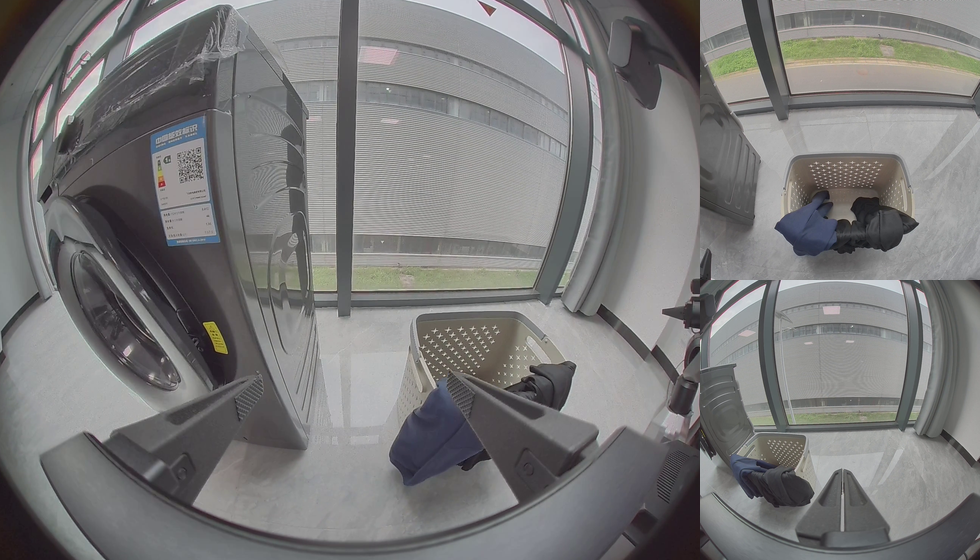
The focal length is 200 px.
straight-line distance the navy garment @ <431, 439> to the surface at <254, 340> ... 33.5 centimeters
closer to camera (the dark grey washing machine @ <215, 238> vs the navy garment @ <431, 439>) ... the dark grey washing machine
Euclidean distance the surface at <361, 446> to the beige laundry basket @ <471, 344> ... 45.0 centimeters
the beige laundry basket @ <471, 344> rearward offset from the surface at <254, 340> ... 31.0 centimeters
camera depth of the surface at <429, 148> ... 77.7 centimeters
camera-to-surface at <474, 307> distance ... 107.7 centimeters
camera depth of the surface at <277, 401> ... 28.9 centimeters
estimated 3D distance, the surface at <277, 401> to the dark grey washing machine @ <215, 238> ... 27.8 centimeters
